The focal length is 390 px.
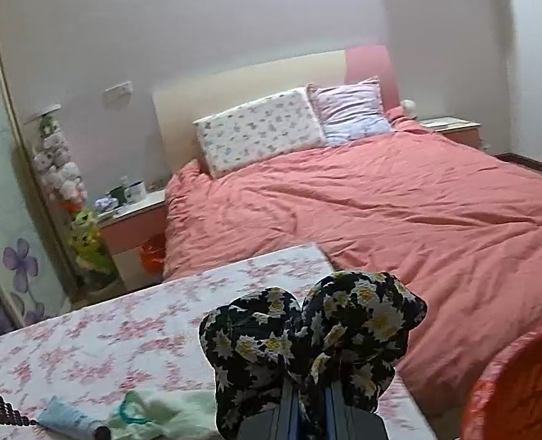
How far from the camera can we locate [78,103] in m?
2.14

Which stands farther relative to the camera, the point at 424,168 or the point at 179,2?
the point at 179,2

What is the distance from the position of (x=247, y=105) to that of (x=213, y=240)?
3.664 ft

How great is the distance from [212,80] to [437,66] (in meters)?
1.54

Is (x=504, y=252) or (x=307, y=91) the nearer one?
(x=504, y=252)

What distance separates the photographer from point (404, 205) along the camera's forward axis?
4.143ft

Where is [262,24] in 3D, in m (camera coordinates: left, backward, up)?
(0.079, -2.227, 1.207)

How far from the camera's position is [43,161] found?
2.01 meters

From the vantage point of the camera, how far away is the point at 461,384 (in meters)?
0.59

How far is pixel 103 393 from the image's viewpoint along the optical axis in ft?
1.11

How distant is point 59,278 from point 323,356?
2.52 meters

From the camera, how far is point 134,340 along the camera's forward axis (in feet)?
1.36

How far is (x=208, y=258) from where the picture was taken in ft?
3.96

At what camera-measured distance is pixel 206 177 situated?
2.05 meters

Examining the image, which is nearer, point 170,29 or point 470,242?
point 470,242

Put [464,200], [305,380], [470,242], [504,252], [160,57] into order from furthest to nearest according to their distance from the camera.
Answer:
[160,57]
[464,200]
[470,242]
[504,252]
[305,380]

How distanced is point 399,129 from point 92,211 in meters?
1.85

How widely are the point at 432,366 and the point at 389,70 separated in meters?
2.18

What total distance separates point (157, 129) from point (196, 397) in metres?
2.21

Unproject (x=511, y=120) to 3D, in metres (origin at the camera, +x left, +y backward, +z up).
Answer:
(-1.888, -2.716, 0.886)

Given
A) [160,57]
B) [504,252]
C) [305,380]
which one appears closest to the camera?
[305,380]

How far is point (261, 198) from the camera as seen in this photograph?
1.63 m

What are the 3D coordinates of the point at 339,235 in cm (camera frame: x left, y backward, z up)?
(-19.7, -114.2, -4.5)
